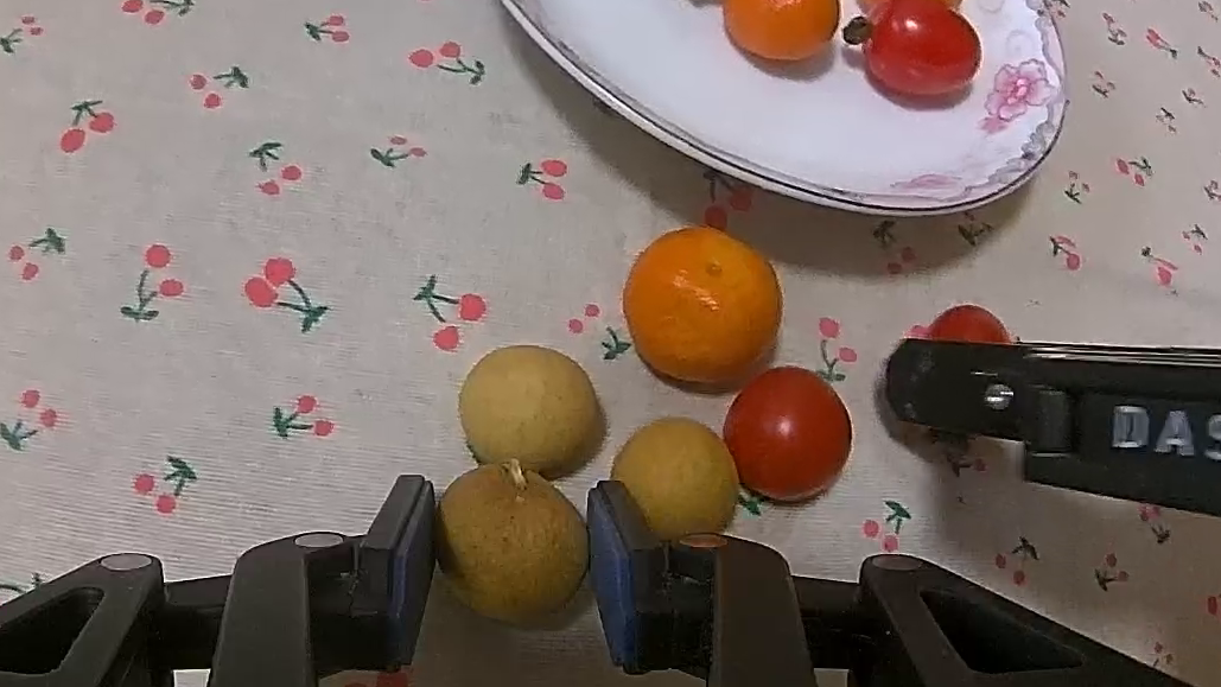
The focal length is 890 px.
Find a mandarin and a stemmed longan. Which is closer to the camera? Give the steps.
Mandarin: at (700, 304), depth ≈ 17.8 cm
Stemmed longan: at (512, 541), depth ≈ 14.4 cm
Compare the depths: 14.4 < 17.8
Closer to the camera: stemmed longan
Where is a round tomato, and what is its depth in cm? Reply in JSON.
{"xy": [789, 433], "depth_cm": 17.2}
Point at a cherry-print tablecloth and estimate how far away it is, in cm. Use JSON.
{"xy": [107, 112], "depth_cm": 20.0}
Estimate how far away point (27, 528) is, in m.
0.157
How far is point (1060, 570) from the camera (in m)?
0.190
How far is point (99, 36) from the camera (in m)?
0.209
